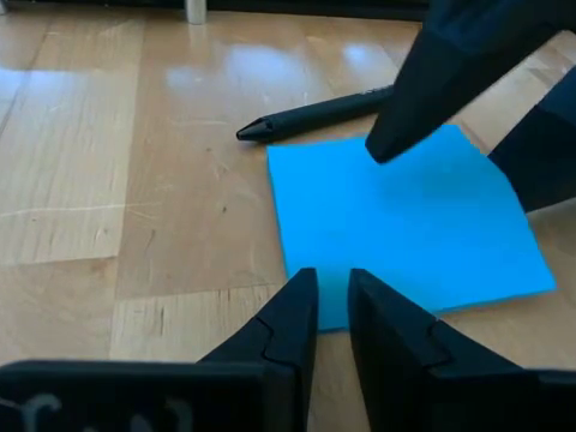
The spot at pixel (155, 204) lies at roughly 126 mm from the camera.
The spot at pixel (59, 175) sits 129 mm from the camera.
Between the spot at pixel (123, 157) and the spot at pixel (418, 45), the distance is 103 mm.
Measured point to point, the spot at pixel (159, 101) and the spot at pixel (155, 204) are 59 mm apart.
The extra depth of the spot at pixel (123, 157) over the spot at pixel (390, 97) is 24 mm.
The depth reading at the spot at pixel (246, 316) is 104 mm.
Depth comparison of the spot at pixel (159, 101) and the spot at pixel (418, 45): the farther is the spot at pixel (159, 101).
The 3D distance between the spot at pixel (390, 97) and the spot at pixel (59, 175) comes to 109 mm.
